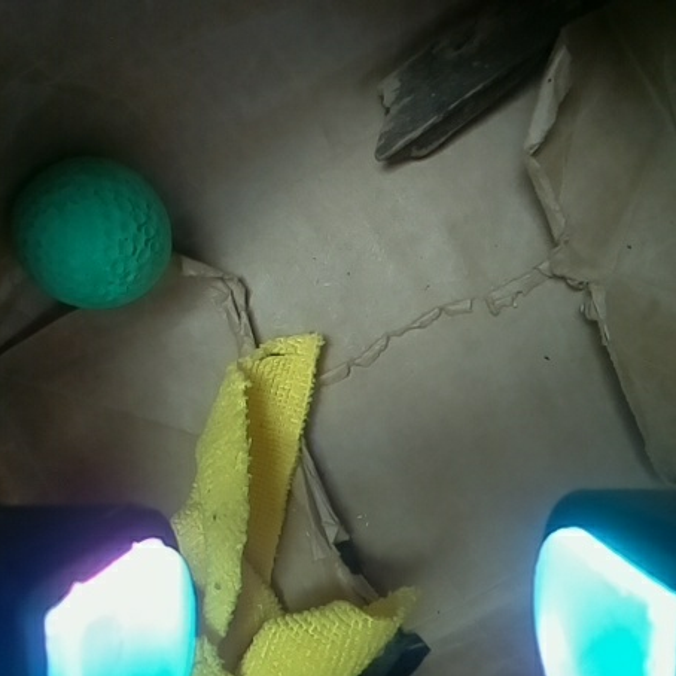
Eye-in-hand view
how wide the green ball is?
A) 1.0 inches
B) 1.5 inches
B)

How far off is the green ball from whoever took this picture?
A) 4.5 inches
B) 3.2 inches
A)

